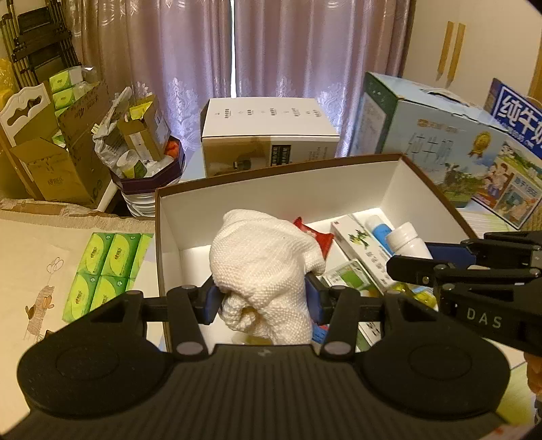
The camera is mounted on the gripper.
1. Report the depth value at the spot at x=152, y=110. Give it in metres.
0.781 m
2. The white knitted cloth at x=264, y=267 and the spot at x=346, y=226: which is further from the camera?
the spot at x=346, y=226
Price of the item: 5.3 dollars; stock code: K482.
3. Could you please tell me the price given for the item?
The price given for the item is 5.3 dollars.
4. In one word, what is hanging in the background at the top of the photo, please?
Curtains
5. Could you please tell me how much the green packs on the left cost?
I can't tell from the photo.
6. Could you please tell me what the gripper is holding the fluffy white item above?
The gripper is holding it above an open box with assorted items inside.
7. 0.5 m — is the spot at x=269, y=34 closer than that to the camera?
no
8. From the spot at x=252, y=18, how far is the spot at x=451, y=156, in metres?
1.091 m
